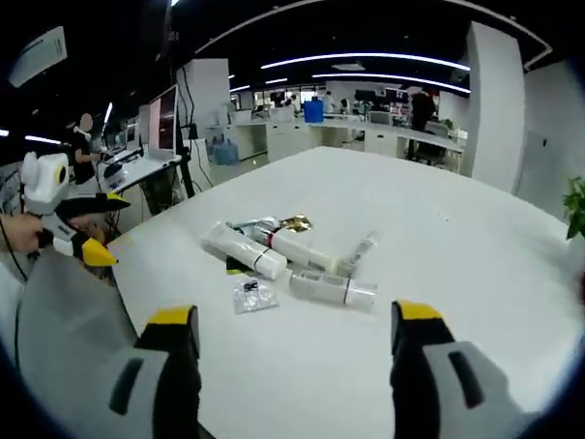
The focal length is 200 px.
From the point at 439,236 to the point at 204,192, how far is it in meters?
0.685

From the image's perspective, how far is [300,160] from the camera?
88.6 cm

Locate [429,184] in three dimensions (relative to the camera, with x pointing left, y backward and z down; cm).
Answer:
(-51.6, -62.9, -13.1)

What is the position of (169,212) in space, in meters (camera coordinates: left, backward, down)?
(0.367, -0.527, -0.020)

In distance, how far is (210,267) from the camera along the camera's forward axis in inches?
13.21

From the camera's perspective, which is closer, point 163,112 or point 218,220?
point 218,220

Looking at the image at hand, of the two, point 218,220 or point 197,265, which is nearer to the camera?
point 197,265

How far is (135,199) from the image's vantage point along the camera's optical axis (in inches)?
59.40

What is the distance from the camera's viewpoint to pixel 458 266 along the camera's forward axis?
0.285 meters

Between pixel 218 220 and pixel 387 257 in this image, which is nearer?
pixel 387 257

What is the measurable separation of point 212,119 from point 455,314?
15.647 feet

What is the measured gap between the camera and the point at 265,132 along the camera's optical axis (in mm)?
3793

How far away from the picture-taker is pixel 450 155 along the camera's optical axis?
198.9 cm

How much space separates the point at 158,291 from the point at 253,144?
12.570 ft

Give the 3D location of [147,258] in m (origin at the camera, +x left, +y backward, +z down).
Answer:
(0.311, -0.349, 0.085)

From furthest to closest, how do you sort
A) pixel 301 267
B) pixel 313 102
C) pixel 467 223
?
pixel 313 102, pixel 467 223, pixel 301 267

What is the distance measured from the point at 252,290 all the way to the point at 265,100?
18.555ft

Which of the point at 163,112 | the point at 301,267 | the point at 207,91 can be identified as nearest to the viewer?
the point at 301,267

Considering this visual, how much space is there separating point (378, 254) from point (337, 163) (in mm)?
572

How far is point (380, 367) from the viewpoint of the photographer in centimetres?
17.2

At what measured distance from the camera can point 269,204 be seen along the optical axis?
0.531 m

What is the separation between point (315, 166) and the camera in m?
0.801

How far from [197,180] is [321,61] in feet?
15.434
